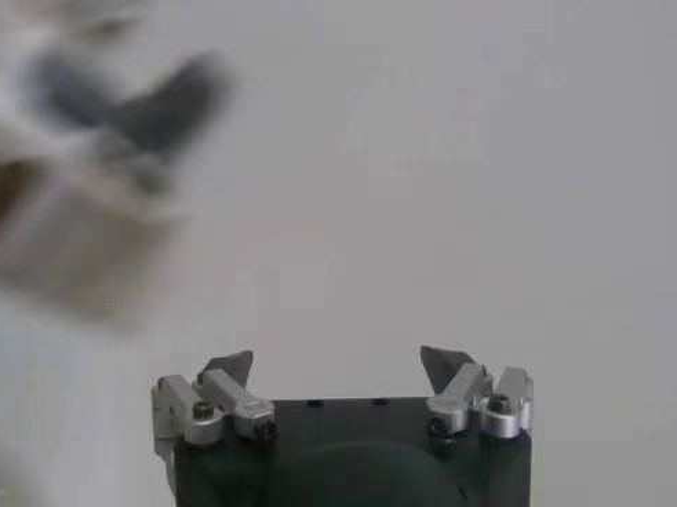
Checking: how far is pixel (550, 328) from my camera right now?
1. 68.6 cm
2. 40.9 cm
2. 40.9 cm
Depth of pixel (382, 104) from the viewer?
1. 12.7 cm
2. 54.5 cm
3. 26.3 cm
2. 54.5 cm
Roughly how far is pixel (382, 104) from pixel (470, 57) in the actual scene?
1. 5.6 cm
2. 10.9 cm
2. 10.9 cm
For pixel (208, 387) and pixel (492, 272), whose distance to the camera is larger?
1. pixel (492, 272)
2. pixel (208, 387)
1. pixel (492, 272)
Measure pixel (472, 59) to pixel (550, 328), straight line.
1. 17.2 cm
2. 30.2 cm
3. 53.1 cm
2. 30.2 cm
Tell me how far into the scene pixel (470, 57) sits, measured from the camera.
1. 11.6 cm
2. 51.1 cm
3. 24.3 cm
2. 51.1 cm
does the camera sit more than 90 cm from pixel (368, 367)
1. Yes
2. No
2. No
